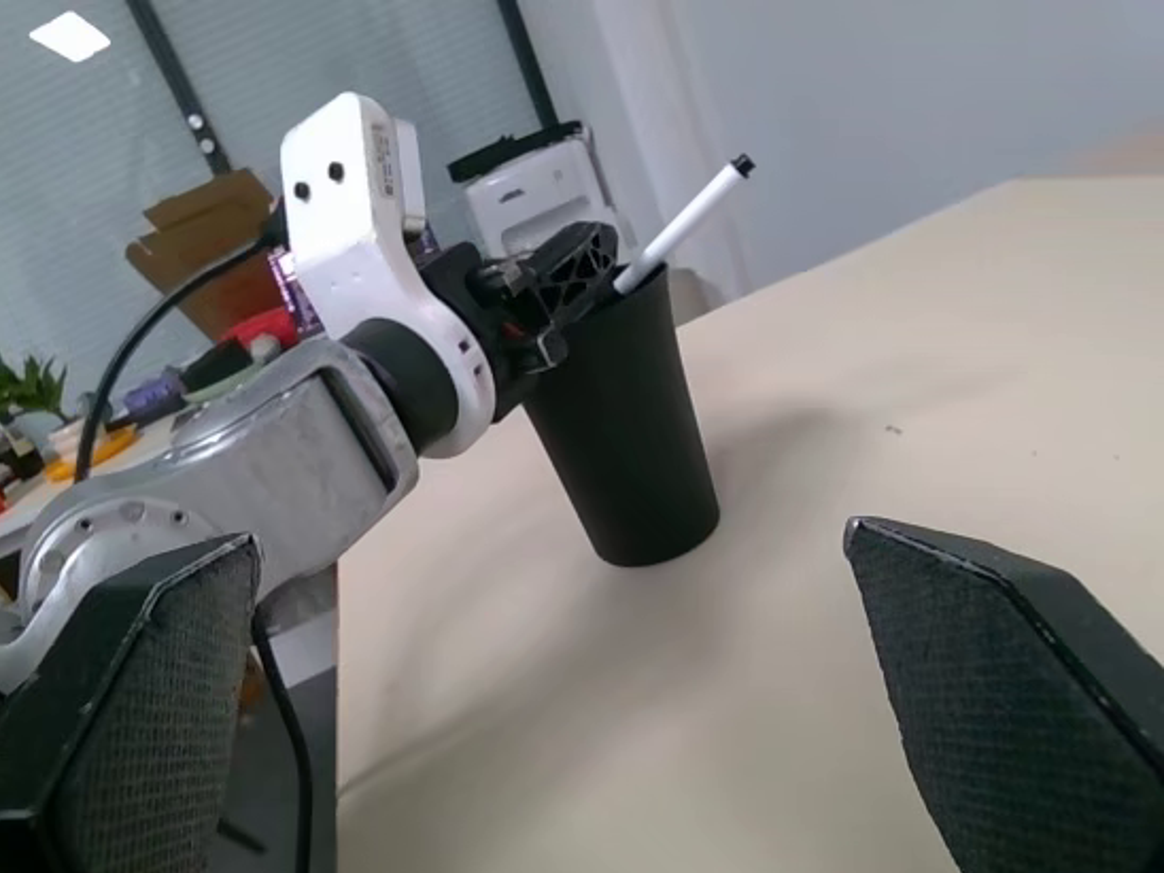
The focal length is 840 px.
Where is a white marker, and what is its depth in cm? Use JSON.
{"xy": [735, 170], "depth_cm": 28.0}
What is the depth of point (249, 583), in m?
0.098
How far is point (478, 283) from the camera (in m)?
0.274
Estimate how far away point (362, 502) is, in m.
0.240
